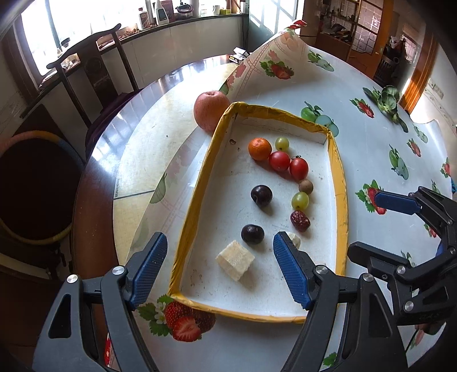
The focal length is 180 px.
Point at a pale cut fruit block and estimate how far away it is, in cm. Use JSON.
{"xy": [234, 260], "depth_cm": 16.7}
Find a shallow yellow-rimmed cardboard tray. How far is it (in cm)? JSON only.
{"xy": [199, 184], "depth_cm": 19.8}
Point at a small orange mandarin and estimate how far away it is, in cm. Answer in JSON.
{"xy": [259, 148], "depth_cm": 24.6}
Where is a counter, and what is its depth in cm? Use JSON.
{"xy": [142, 137], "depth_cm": 35.5}
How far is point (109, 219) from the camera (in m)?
0.262
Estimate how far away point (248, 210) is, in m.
0.227
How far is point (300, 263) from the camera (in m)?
0.079
